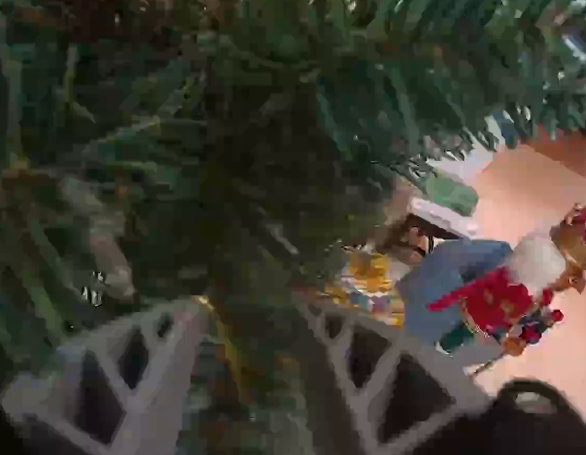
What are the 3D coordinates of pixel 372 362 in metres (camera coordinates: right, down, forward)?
(0.015, 0.025, 0.096)

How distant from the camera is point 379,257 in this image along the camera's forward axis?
590mm

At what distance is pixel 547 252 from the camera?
57.0 centimetres

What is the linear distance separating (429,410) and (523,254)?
560mm

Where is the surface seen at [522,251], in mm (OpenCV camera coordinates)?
(263, 30, 592)

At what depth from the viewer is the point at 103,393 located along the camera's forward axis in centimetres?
8.5

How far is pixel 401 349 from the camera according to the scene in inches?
3.84

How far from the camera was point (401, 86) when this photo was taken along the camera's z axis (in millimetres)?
106

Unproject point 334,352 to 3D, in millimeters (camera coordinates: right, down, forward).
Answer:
(8, 23, 97)

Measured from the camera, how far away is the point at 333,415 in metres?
0.089

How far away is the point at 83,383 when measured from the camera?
8.7 centimetres

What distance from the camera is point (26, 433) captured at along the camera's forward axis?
2.87 inches

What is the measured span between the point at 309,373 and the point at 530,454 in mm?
43

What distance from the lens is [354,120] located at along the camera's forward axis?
121mm

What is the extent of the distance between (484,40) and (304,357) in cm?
7.2
